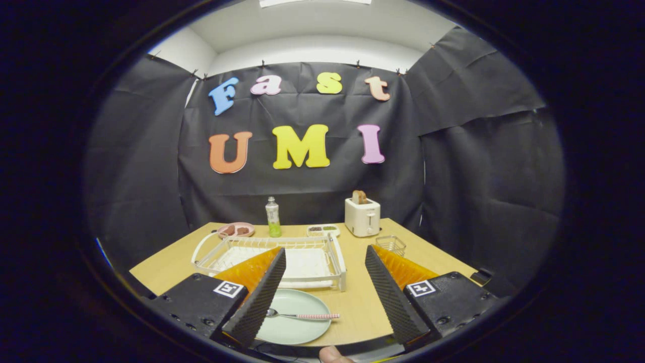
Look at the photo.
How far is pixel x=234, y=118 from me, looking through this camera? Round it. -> 86 cm
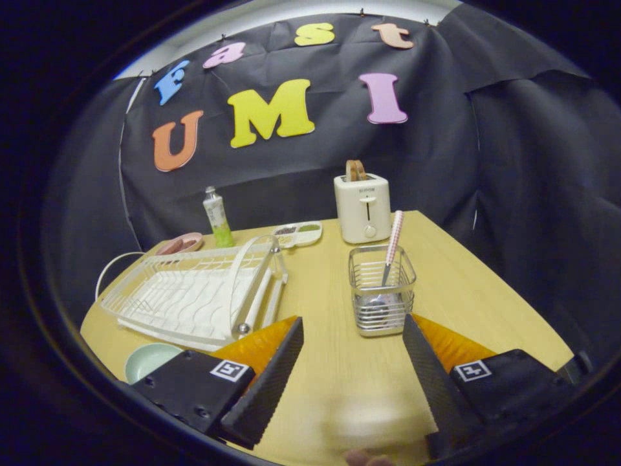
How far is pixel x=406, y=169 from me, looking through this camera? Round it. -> 72 cm
